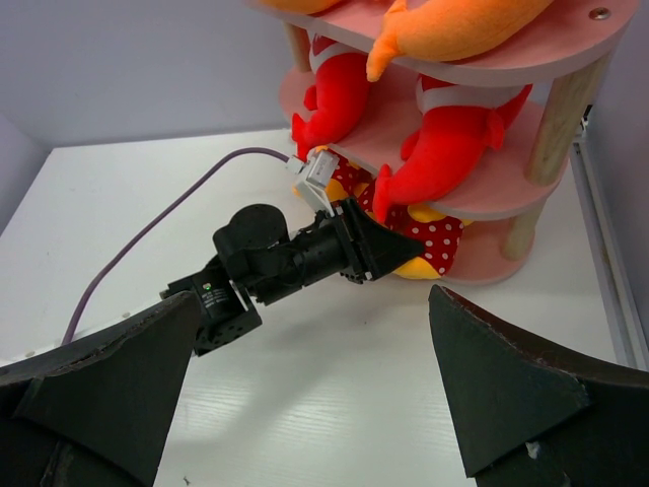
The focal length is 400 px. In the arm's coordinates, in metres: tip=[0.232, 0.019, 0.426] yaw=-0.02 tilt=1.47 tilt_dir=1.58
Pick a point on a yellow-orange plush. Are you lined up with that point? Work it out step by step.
Yellow-orange plush: at (442, 30)
Spot straight below the gripper: (397, 447)
Gap right in the image: about 0.076 m
Gap up in the image: about 0.178 m
Image right, in the arm's axes = (cos(yaw), sin(yaw)) = (cos(-0.02), sin(-0.02)) = (1.000, -0.020)
Image up, in the arm's axes = (-sin(yaw), cos(yaw)) = (0.020, 1.000)
Move = gap right * image right + gap up * image up = 0.076 * (1.000, -0.020) + 0.178 * (0.020, 1.000) = (0.080, 0.176) m
New position = tip + move = (0.232, 0.019) + (0.080, 0.176) = (0.312, 0.195) m
Distance to move = sqrt(0.080^2 + 0.176^2) = 0.193 m
Lined up (within 0.02 m)? 0.193 >= 0.02, so no
